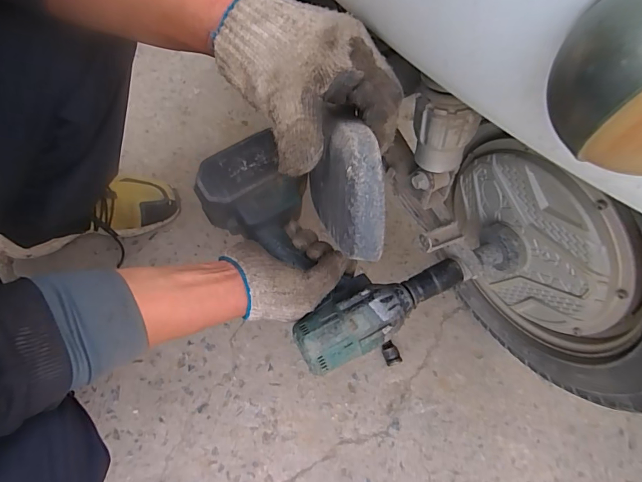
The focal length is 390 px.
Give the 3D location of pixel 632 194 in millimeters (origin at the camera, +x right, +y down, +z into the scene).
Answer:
(144, -22, 199)

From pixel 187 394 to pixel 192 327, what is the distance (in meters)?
0.270

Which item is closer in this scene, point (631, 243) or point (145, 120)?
point (631, 243)

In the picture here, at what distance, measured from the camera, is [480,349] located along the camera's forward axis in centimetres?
61.9

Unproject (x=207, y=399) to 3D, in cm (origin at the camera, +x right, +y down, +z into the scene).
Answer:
(-16.5, 22.9, 55.6)

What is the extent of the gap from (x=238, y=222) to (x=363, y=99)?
0.680ft

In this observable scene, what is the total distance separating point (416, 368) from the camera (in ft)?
1.970

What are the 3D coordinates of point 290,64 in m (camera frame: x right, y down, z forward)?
(-0.019, -0.106, 0.236)

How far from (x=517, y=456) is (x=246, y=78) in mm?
607

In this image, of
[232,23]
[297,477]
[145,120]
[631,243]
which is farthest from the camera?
[145,120]

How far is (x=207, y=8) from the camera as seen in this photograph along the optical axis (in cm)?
24.7

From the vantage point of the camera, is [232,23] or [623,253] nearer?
[232,23]

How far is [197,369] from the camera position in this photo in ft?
1.870

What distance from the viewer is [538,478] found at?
0.567 m

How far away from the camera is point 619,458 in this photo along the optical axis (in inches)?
22.97

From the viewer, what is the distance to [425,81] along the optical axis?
0.313 meters

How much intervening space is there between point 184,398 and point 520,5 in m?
0.576

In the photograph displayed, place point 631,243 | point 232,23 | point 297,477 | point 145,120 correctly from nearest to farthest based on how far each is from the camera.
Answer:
1. point 232,23
2. point 631,243
3. point 297,477
4. point 145,120

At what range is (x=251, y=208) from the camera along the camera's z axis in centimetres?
40.6

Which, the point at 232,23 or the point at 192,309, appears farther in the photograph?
the point at 192,309

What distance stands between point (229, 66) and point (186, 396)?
47.8cm

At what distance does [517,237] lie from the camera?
425mm

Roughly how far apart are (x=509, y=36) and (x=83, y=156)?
0.460 metres
